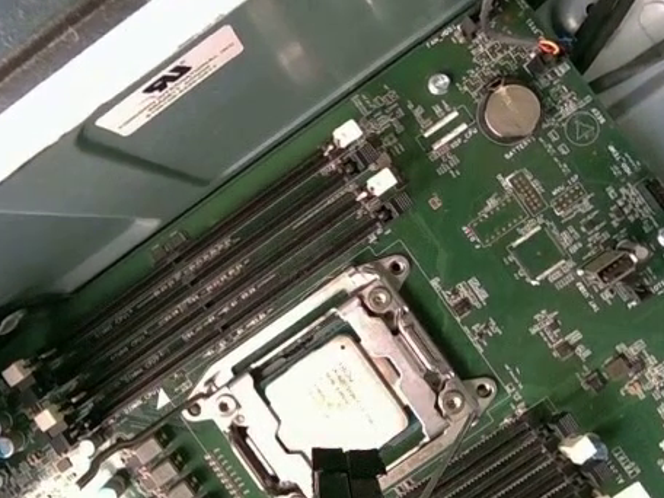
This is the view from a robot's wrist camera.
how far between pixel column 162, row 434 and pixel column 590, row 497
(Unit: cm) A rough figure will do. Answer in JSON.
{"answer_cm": 16}
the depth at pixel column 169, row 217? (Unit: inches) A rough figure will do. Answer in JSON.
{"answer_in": 8}
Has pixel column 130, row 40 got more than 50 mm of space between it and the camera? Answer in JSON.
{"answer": true}
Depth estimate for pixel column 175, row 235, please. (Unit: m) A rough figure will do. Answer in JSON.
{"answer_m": 0.22}
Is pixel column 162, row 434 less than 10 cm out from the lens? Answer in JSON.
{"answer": false}
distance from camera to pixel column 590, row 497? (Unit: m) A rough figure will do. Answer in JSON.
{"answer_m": 0.21}
